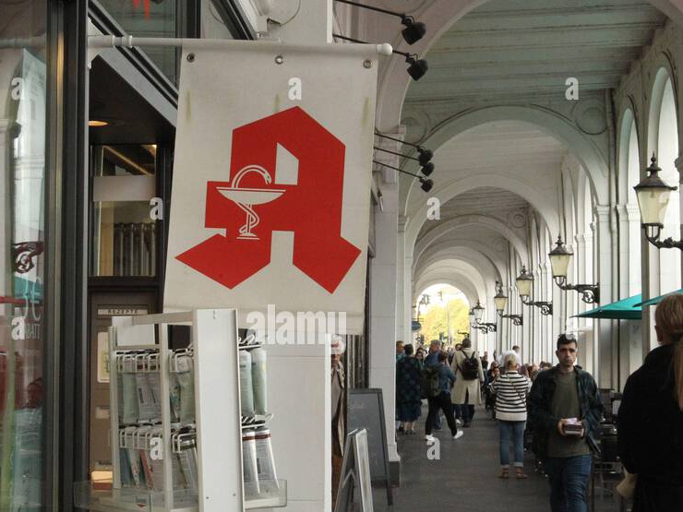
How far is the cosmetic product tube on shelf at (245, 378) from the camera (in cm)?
299.8
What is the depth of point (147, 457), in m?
2.834
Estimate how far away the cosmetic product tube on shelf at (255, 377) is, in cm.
305.9
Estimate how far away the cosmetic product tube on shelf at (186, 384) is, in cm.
277.7
